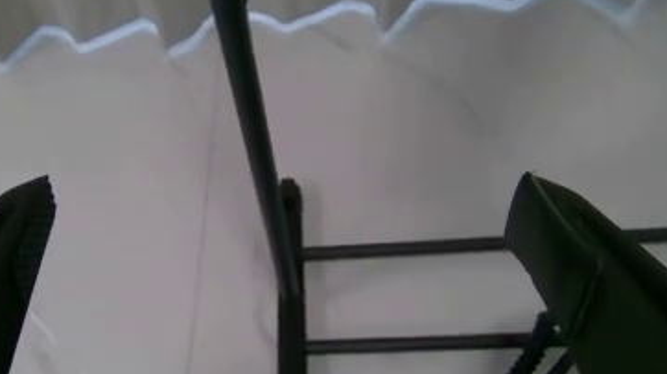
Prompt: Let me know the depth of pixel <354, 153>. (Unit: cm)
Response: 98.7 cm

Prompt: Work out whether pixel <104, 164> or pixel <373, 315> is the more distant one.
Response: Pixel <104, 164>

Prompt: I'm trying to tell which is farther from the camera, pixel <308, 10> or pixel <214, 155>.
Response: Pixel <308, 10>

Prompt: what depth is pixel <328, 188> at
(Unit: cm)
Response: 94.6 cm

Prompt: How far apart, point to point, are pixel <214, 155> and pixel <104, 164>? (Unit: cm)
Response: 18.8 cm

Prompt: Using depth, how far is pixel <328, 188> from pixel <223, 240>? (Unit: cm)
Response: 18.2 cm

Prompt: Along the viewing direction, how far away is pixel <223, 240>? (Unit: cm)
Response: 88.9 cm

